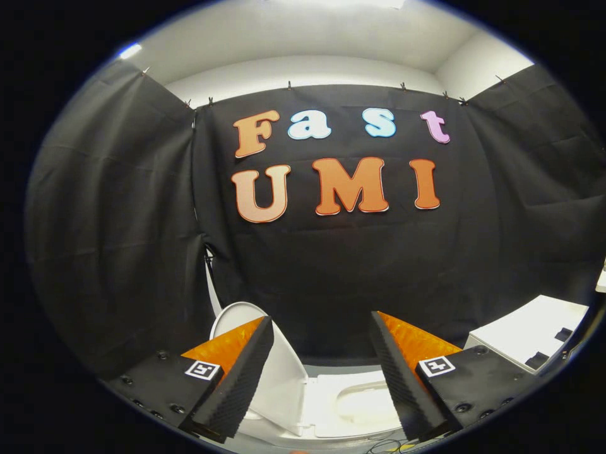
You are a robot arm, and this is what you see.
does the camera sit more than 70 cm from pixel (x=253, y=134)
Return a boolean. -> true
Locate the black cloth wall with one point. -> (x=341, y=263)
